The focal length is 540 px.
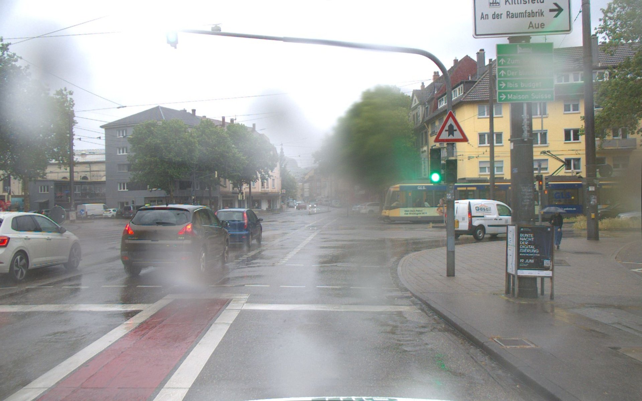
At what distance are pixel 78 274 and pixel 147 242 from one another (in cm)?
266

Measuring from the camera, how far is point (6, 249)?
10.9 metres

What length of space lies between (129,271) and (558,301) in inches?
336

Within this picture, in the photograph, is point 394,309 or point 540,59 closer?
point 394,309

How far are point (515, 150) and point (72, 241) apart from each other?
35.4ft

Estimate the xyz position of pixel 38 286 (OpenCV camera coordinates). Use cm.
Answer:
(-574, 170, 1077)

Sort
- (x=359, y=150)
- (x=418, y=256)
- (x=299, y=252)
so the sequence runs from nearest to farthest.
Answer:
1. (x=418, y=256)
2. (x=299, y=252)
3. (x=359, y=150)

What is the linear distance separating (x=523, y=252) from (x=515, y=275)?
544 millimetres

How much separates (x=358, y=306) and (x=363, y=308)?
0.55 feet

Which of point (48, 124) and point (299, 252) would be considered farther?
point (48, 124)

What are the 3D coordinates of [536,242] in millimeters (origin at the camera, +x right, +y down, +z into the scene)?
(3690, 749, 9493)

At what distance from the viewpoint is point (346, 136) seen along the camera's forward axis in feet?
238

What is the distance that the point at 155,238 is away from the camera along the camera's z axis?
11468 mm

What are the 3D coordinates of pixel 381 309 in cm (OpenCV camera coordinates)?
(88, 171, 862)

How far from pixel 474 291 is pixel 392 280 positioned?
2.39 m

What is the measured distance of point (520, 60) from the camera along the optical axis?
31.6 feet

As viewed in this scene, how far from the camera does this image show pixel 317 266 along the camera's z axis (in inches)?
591

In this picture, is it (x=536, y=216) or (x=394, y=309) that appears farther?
(x=536, y=216)

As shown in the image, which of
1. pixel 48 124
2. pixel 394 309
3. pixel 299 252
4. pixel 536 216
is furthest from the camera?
pixel 48 124

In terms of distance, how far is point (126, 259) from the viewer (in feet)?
37.6

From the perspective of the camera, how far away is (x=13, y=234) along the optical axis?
11.3 m

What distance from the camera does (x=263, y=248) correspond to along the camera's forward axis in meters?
19.9

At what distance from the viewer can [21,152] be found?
6928cm
